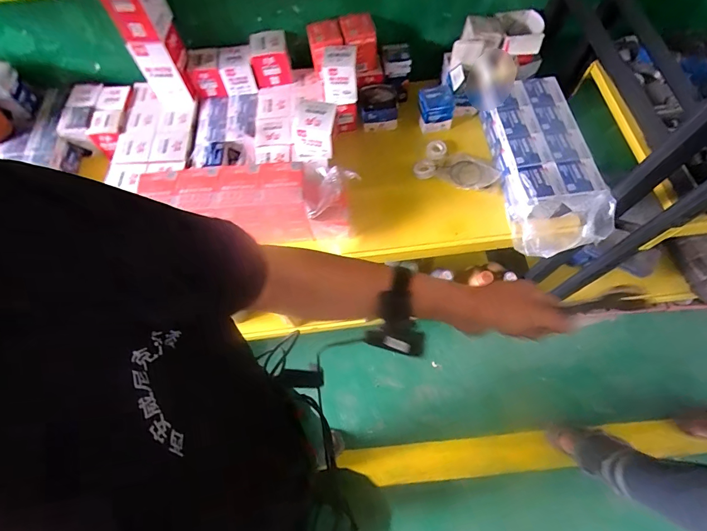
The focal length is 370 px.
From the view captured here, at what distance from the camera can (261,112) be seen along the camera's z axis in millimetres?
863

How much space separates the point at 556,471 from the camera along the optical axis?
1.23 metres

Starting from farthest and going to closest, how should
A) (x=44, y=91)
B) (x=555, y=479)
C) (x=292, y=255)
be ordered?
(x=555, y=479) → (x=44, y=91) → (x=292, y=255)

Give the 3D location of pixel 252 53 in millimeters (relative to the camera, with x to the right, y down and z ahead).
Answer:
(-220, -463, 810)

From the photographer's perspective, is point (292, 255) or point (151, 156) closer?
point (292, 255)

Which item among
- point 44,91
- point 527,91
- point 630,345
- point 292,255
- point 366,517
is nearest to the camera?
point 292,255

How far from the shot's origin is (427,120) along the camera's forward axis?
86.9 centimetres

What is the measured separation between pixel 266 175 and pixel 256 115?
0.24 metres

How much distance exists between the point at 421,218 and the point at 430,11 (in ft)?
1.50

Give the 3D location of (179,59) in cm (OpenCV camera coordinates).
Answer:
(-38.1, -45.1, 81.1)

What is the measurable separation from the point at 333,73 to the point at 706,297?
53.33 inches

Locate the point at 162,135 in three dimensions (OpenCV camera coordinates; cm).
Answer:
(-43.7, -29.7, 84.8)

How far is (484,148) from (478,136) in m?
0.04

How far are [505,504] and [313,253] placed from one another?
4.131 ft

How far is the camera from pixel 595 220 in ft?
2.38

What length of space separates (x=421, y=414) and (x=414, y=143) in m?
0.92

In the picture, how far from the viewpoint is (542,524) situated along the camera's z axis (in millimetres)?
1196

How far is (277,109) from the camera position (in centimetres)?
86.4

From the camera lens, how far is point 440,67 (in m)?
0.89

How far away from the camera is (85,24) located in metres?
0.79

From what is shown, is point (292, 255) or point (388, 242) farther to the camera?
point (388, 242)

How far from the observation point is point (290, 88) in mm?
913

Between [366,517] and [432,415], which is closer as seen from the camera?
[366,517]
